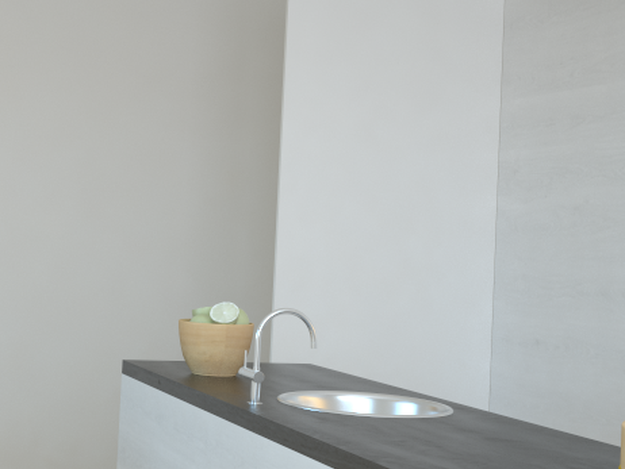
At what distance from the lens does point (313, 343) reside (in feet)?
9.03

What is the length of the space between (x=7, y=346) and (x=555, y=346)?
2.50 m

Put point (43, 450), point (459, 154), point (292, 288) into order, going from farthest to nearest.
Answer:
point (43, 450)
point (459, 154)
point (292, 288)

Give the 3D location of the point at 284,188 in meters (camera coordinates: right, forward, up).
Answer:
(-0.11, 4.64, 0.18)

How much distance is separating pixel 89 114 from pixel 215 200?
2.52 ft

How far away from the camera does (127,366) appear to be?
343cm

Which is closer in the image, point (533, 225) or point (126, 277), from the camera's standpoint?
point (533, 225)

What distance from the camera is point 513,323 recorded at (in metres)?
4.89

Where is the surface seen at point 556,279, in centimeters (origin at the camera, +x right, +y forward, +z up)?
(90, 465, -16)

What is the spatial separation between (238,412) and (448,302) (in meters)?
2.43

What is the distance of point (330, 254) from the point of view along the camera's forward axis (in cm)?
473

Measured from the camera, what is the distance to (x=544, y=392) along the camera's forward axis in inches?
185

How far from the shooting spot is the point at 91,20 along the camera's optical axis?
5.69 m

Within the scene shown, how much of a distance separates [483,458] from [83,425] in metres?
3.83

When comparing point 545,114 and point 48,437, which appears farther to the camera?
point 48,437

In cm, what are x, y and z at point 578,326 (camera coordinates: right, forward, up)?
(95, 452, -33)

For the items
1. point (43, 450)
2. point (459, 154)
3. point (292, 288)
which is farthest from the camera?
point (43, 450)

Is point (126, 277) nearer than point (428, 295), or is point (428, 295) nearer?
point (428, 295)

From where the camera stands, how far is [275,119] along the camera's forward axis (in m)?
6.09

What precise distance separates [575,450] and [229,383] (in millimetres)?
1010

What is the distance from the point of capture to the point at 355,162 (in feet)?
15.6

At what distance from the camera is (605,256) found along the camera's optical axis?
4.40 meters

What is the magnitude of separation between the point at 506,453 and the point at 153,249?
378 cm
